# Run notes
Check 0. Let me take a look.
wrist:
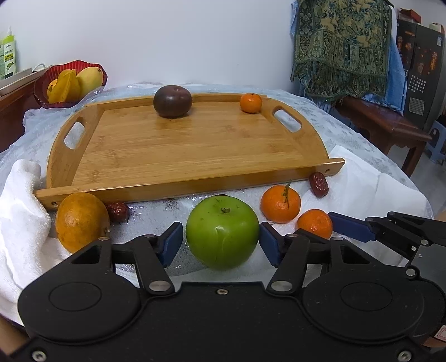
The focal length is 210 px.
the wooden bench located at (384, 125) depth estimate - 507 millimeters
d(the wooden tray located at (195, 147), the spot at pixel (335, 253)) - 217 millimeters
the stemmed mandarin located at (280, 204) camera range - 186 millimeters
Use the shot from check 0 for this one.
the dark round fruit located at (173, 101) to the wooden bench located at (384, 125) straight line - 639 millimeters
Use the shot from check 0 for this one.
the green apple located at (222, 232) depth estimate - 124 millimeters
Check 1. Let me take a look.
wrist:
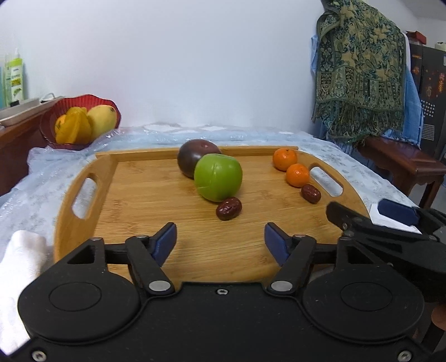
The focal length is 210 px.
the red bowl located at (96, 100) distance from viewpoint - 487 millimeters
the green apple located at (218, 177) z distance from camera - 228 millimeters
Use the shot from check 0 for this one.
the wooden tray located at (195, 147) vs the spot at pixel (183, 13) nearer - The wooden tray located at (195, 147)
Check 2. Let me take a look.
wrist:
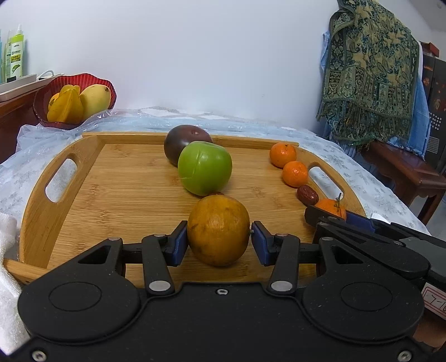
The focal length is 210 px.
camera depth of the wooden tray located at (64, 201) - 171 millimeters
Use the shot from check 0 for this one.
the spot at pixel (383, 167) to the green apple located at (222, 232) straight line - 376 millimeters
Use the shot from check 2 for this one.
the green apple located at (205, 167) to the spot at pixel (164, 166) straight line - 88 millimeters
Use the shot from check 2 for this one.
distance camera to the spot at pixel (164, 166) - 266 millimeters
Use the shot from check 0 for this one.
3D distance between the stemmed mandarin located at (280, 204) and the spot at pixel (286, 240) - 86 millimeters
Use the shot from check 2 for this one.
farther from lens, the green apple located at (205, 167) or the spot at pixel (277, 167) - The spot at pixel (277, 167)
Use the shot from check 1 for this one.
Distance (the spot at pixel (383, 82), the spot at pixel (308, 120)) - 408 millimeters
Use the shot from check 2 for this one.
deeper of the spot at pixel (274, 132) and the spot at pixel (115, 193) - The spot at pixel (274, 132)
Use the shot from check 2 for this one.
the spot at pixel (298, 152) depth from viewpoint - 330 millimeters
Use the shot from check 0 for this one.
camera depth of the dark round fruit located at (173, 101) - 307 millimeters
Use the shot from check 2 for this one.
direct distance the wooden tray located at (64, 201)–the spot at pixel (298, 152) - 339 millimeters
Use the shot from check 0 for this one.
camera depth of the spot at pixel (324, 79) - 667 millimeters
